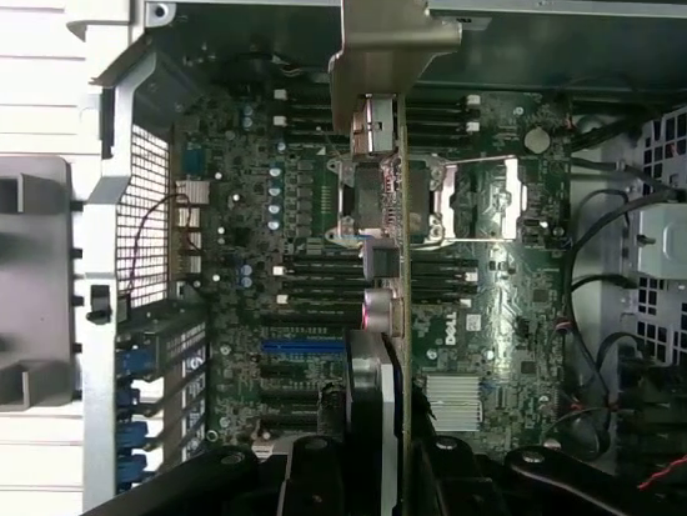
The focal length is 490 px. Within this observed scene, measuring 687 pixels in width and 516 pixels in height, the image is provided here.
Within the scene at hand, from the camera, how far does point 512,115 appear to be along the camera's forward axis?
386 mm

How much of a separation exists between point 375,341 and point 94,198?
178 millimetres

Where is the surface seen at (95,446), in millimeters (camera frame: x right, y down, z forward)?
(-123, 94, 244)

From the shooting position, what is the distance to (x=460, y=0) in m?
0.239

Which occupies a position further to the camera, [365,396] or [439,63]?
[439,63]

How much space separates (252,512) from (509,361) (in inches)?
13.15

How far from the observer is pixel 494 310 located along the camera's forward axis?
390mm

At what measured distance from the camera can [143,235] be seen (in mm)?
308

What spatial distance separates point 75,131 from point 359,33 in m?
0.382

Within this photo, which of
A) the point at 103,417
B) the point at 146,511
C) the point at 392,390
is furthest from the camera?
the point at 103,417

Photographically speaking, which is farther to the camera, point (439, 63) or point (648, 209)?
point (439, 63)

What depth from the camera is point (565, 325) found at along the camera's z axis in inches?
14.72

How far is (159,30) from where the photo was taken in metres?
0.248

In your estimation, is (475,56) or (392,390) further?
(475,56)

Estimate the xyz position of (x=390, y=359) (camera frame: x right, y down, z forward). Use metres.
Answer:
(0.012, 0.026, 0.126)

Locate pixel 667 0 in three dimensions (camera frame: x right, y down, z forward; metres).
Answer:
(0.161, -0.128, 0.239)

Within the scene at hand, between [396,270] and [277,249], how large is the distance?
0.264 m

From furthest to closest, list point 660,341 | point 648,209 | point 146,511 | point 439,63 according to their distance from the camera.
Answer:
point 660,341, point 439,63, point 648,209, point 146,511

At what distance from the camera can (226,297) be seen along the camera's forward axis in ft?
1.289

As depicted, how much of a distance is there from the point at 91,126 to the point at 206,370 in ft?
0.691

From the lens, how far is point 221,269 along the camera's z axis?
390 millimetres

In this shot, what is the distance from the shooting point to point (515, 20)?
25.4 centimetres

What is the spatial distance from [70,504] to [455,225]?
1.296 feet
